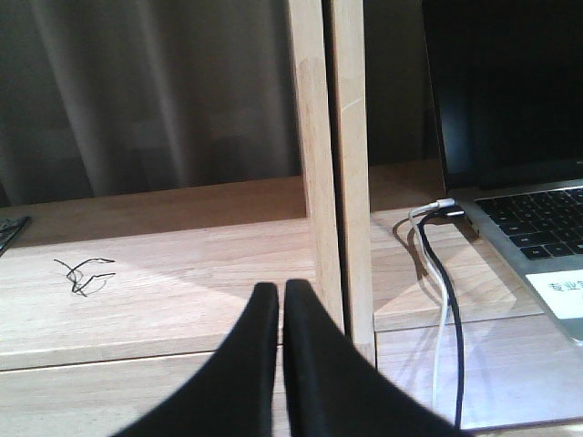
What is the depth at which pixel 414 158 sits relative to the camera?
681 millimetres

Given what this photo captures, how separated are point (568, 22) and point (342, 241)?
0.375 metres

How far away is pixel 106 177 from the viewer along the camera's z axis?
684 millimetres

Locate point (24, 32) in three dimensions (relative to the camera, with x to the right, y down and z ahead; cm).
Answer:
(-34.1, -22.5, 60.8)

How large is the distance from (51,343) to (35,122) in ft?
1.336

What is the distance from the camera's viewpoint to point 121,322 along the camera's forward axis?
38.5 centimetres

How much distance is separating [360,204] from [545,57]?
33.0 centimetres

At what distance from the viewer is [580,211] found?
1.428ft

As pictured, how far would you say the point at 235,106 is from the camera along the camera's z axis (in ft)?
2.165

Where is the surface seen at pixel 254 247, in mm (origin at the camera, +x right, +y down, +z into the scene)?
(-26, 49, 468)

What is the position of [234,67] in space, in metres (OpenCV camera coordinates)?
(-0.064, -0.187, 0.638)

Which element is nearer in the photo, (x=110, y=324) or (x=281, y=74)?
(x=110, y=324)

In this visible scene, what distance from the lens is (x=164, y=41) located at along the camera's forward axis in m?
0.615

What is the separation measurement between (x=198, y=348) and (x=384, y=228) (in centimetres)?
22.5

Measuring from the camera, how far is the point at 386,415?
0.062 m

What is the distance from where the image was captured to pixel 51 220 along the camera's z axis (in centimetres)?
58.9

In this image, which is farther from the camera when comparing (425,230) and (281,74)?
(281,74)

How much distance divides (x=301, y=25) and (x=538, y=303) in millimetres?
264

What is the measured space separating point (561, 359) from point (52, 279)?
1.560 ft

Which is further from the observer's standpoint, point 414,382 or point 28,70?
point 28,70

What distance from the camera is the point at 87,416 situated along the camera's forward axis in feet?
1.304

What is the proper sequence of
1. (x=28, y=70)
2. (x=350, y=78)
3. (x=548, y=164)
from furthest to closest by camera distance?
(x=28, y=70)
(x=548, y=164)
(x=350, y=78)

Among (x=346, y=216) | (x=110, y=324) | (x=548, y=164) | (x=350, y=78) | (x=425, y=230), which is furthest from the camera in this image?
(x=548, y=164)
